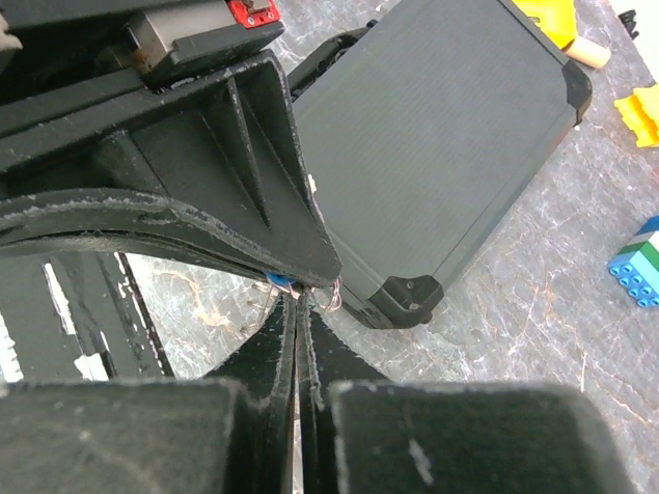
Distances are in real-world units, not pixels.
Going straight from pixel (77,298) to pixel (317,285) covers 341 mm.
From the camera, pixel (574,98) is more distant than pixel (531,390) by 422 mm.
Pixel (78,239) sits 106 mm from the camera.
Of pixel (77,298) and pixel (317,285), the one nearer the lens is pixel (317,285).
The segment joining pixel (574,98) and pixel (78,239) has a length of 486 mm.
